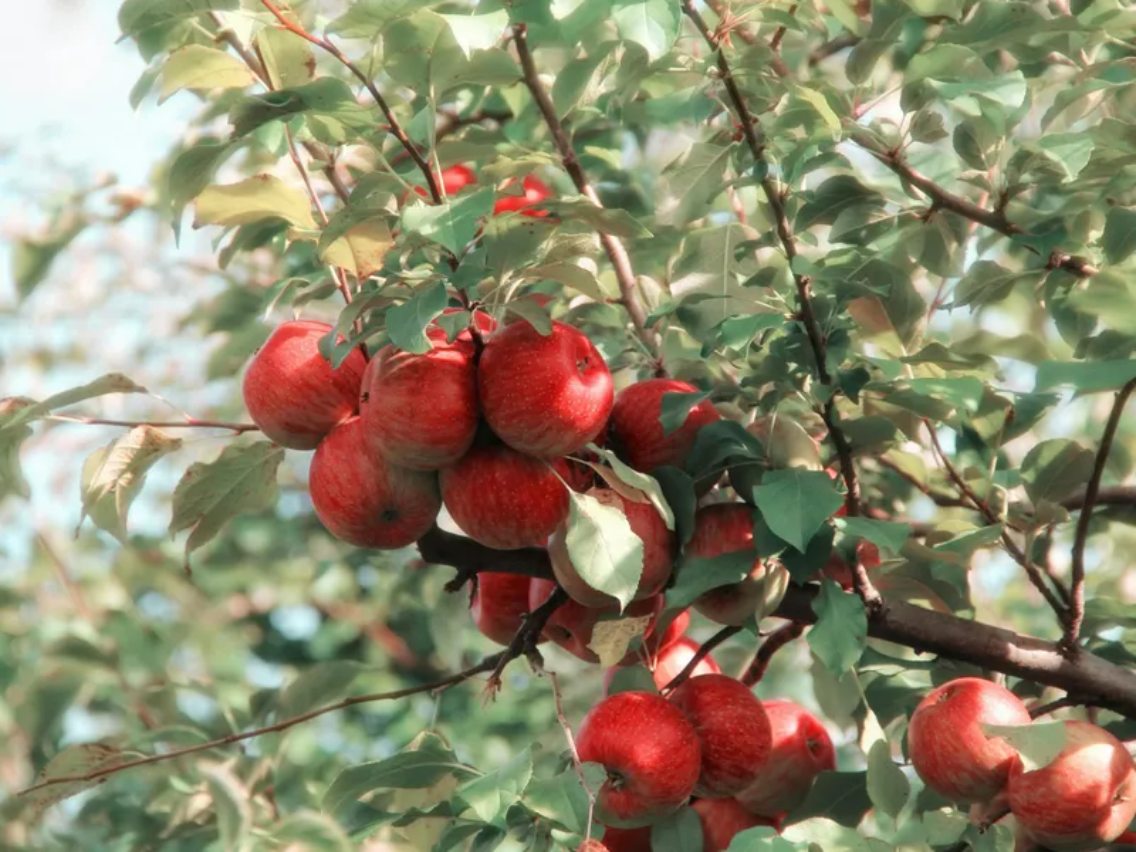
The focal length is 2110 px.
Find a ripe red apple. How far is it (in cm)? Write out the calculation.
Location: (544, 389)
Opposite edges: (489, 340), (597, 435)
Size in the image = √((597 − 489)² + (435 − 340)²) = 144 px
Physical size ≈ 7.1 cm
Distance = focal length × physical size / size in the image = 2110 × 7.1 / 144 = 104.0 cm
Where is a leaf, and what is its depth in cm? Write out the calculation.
Location: (225, 490)
Opposite edges: (169, 533), (281, 448)
Size in the image = √((281 − 169)² + (533 − 448)²) = 141 px
Physical size ≈ 7.8 cm
Distance = focal length × physical size / size in the image = 2110 × 7.8 / 141 = 116.7 cm
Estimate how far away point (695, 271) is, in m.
1.21
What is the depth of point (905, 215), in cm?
121.1
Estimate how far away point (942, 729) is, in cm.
109.5
